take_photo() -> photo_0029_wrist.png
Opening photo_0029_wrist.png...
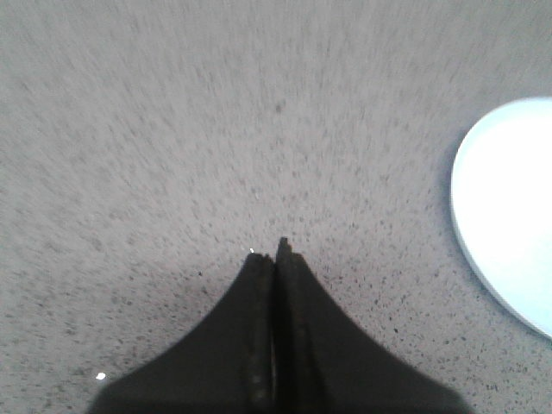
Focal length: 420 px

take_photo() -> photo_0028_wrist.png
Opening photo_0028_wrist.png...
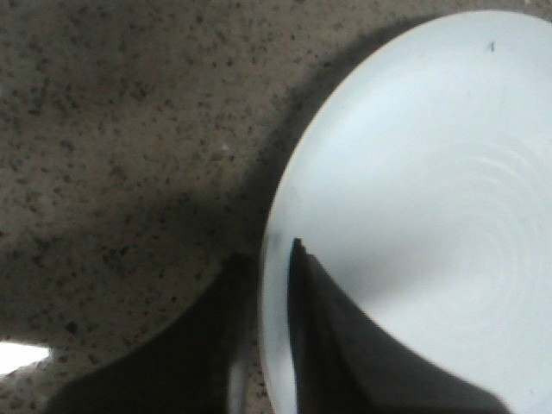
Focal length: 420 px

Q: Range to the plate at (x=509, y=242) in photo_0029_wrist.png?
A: 28.3 centimeters.
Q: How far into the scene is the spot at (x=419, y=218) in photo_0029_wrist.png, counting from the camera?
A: 28.9 centimeters.
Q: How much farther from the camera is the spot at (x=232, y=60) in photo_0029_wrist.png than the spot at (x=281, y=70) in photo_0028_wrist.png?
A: 20.0 centimeters.
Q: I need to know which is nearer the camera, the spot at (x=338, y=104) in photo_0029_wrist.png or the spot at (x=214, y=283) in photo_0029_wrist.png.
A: The spot at (x=214, y=283) in photo_0029_wrist.png.
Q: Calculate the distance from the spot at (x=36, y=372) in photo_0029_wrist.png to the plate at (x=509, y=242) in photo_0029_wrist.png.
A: 29.5 centimeters.
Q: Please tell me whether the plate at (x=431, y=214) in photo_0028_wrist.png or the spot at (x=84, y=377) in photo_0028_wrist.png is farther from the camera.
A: The plate at (x=431, y=214) in photo_0028_wrist.png.
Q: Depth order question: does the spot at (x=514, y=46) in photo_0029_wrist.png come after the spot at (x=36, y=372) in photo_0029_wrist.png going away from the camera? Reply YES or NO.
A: YES.
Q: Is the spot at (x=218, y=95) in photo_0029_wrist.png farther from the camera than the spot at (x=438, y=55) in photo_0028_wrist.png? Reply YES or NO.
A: YES.
